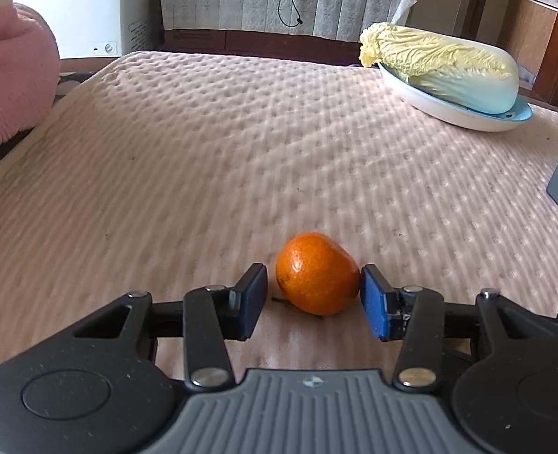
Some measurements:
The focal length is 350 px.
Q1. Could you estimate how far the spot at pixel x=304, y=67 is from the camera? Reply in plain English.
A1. Looking through the camera, the spot at pixel x=304, y=67 is about 40.9 cm away.

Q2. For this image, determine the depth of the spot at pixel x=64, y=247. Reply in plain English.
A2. In this image, the depth of the spot at pixel x=64, y=247 is roughly 17.6 cm.

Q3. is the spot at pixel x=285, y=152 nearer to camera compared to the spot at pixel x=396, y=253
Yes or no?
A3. no

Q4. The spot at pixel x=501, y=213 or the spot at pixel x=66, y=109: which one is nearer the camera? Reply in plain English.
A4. Between the spot at pixel x=501, y=213 and the spot at pixel x=66, y=109, the lens is nearest to the spot at pixel x=501, y=213.

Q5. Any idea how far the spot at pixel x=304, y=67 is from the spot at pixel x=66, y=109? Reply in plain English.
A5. The distance of the spot at pixel x=304, y=67 from the spot at pixel x=66, y=109 is about 28.7 cm.

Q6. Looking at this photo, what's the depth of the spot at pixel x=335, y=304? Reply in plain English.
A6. In camera coordinates, the spot at pixel x=335, y=304 has a depth of 15.0 cm.

